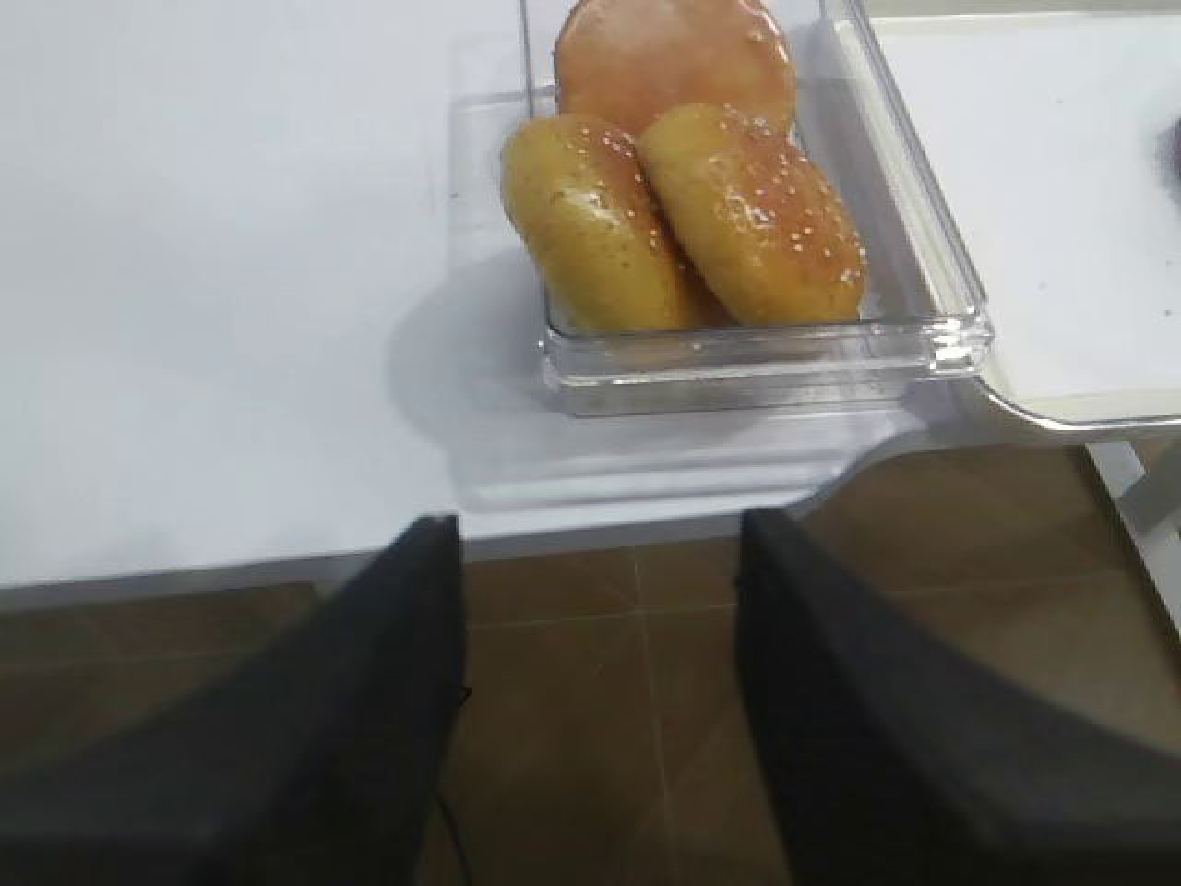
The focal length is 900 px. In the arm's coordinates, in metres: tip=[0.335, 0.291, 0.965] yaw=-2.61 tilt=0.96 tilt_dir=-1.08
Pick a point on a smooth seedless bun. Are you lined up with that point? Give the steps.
Smooth seedless bun: pixel (674, 61)
Spot straight below the gripper: (565, 803)
Gap right in the picture ≈ 0.040 m
Gap up in the picture ≈ 0.255 m
Picture right, in the arm's axes = (cos(yaw), sin(yaw)) = (cos(-2.61), sin(-2.61)) = (-0.862, -0.507)
Picture up, in the arm's axes = (-sin(yaw), cos(yaw)) = (0.507, -0.862)
Move = gap right × picture right + gap up × picture up = 0.040 × (-0.862, -0.507) + 0.255 × (0.507, -0.862) = (0.095, -0.240) m
New position = tip + move = (0.335, 0.291) + (0.095, -0.240) = (0.430, 0.051) m
Length of the move = √(0.095² + (-0.240)²) = 0.258 m
Lined up (within 0.02 m)? 0.258 ≥ 0.02, so no
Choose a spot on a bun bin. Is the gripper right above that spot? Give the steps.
Bun bin: pixel (923, 298)
Spot straight below the gripper: (565, 803)
Gap right in the picture ≈ 0.118 m
Gap up in the picture ≈ 0.151 m
Picture right, in the arm's axes = (cos(yaw), sin(yaw)) = (cos(-2.61), sin(-2.61)) = (-0.862, -0.507)
Picture up, in the arm's axes = (-sin(yaw), cos(yaw)) = (0.507, -0.862)
Move = gap right × picture right + gap up × picture up = 0.118 × (-0.862, -0.507) + 0.151 × (0.507, -0.862) = (-0.025, -0.190) m
New position = tip + move = (0.335, 0.291) + (-0.025, -0.190) = (0.310, 0.101) m
Length of the move = √((-0.025)² + (-0.190)²) = 0.192 m
Lined up (within 0.02 m)? 0.192 ≥ 0.02, so no
